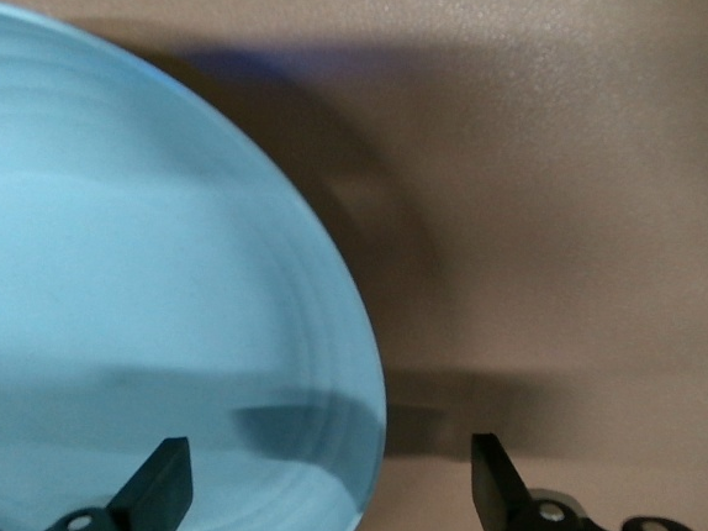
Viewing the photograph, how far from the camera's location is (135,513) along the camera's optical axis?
11.5 cm

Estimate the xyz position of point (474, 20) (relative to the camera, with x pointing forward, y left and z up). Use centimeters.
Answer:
(11.2, -2.8, 5.8)

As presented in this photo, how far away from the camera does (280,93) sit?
12.3 cm

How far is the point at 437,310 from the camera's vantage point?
141 millimetres

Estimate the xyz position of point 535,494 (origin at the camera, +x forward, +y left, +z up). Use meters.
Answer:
(0.157, -0.061, -0.077)

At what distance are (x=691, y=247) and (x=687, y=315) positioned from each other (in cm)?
2.1

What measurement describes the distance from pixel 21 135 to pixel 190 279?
0.06 metres

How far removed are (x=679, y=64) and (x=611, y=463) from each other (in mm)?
122

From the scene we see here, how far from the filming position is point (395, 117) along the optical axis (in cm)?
12.2

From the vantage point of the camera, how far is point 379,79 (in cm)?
11.9

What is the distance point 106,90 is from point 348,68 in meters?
0.06

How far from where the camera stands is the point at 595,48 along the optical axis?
0.364 ft

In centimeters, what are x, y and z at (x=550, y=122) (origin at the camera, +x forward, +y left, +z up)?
(11.8, -4.9, 3.6)

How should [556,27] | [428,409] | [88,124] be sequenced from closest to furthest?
[556,27] → [88,124] → [428,409]

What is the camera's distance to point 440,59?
11.6cm

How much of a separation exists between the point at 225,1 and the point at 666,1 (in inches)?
4.05

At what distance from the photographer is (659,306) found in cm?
13.3

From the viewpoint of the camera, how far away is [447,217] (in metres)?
0.13

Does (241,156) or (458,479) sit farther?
(458,479)

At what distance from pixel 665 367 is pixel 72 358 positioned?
190mm

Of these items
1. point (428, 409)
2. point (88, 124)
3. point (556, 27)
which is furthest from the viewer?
point (428, 409)

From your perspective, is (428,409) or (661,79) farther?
(428,409)
